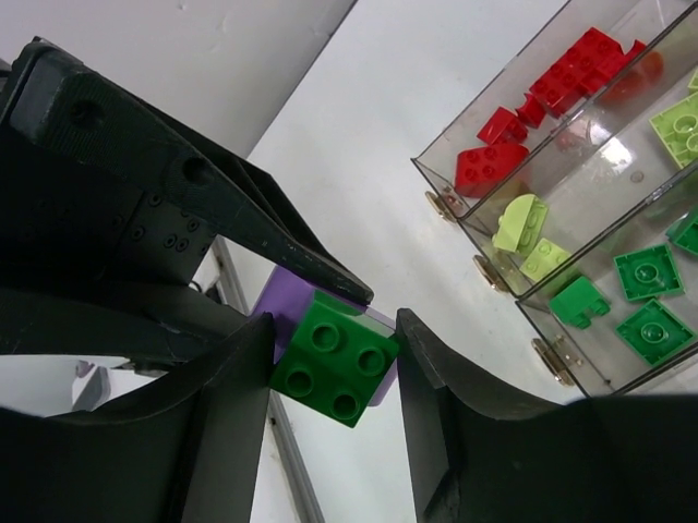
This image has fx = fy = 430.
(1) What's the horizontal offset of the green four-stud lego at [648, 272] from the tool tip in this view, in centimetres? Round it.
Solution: 20 centimetres to the right.
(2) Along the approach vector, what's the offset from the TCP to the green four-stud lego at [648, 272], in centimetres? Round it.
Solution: 9 centimetres.
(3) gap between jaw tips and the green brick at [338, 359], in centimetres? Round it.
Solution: 2 centimetres.
